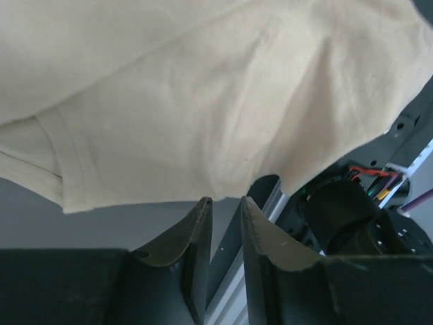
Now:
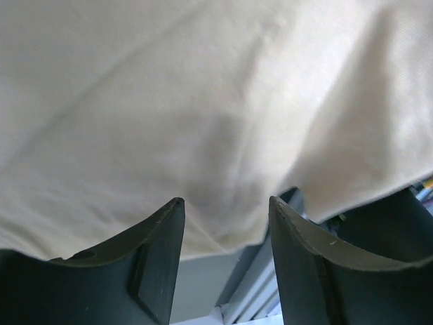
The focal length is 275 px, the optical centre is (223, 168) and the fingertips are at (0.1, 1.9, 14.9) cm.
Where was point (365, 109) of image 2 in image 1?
[319, 99]
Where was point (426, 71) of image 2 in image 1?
[351, 76]
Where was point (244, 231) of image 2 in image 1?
[233, 184]
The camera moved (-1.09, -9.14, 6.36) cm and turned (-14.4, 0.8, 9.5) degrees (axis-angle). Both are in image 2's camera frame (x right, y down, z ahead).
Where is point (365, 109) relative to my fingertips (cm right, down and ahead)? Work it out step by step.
Match in image 1: (319, 99)
Lens distortion: small
Corrected for the turn = (319, 99) rotated by (14.4, -0.8, -9.5) degrees = (305, 3)
Shift in y = 3 − 109 = -106 px
Pixels from centre = 3 − 168 = -165 px
Depth = (focal length × move down − pixels from centre × move ahead) ÷ shift = (275 × (-9.14) − (-165) × 6.36) ÷ (-106) = (-2513.5 − (-1049.4)) ÷ (-106) = -1464.1 ÷ (-106) = 13.8 cm
Right of the camera = (x − centre x) × depth ÷ focal length = (365 − 223) × 13.8 ÷ 275 = 7.1 cm
Down from the camera = (y − centre y) × depth ÷ focal length = (109 − 168) × 13.8 ÷ 275 = -3.0 cm
Offset = (right, down, depth) − fingertips = (7.1, -3.0, 13.8) − (0.1, 1.9, 14.9) = (7.0, -4.9, -1.1) cm
Would closing now pinch that exact spot? no
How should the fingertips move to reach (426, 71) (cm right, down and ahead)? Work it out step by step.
Match in image 1: (351, 76)
Lens distortion: small
Corrected for the turn = (351, 76) rotated by (14.4, -0.8, -9.5) degrees = (339, -32)
Shift in y = -32 − 71 = -103 px
Pixels from centre = -32 − 168 = -200 px
Depth = (focal length × move down − pixels from centre × move ahead) ÷ shift = (275 × (-9.14) − (-200) × 6.36) ÷ (-103) = (-2513.5 − (-1272)) ÷ (-103) = -1241.5 ÷ (-103) = 12.1 cm
Right of the camera ≈ 9.1 cm
Down from the camera ≈ -4.3 cm
Offset = (right, down, depth) − fingertips = (9.1, -4.3, 12.1) − (0.1, 1.9, 14.9) = (9.0, -6.2, -2.8) cm
Would closing now pinch that exact spot? no
